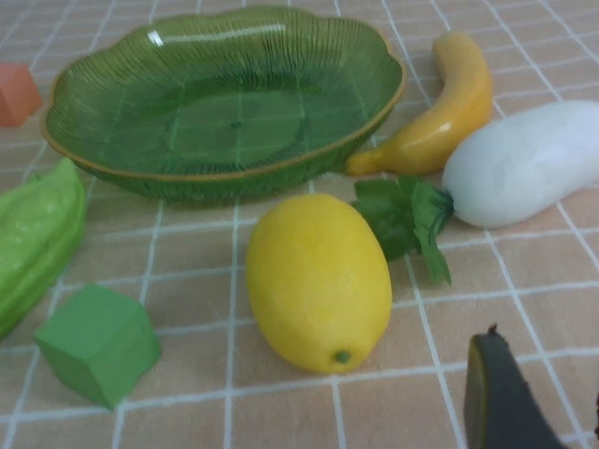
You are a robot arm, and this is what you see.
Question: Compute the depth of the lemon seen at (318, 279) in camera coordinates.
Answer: Roughly 24.0cm

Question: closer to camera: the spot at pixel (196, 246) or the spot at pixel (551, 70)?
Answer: The spot at pixel (196, 246)

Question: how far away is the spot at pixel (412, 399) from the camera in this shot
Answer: Roughly 25.7cm

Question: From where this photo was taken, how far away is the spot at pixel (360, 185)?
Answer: Roughly 33.4cm

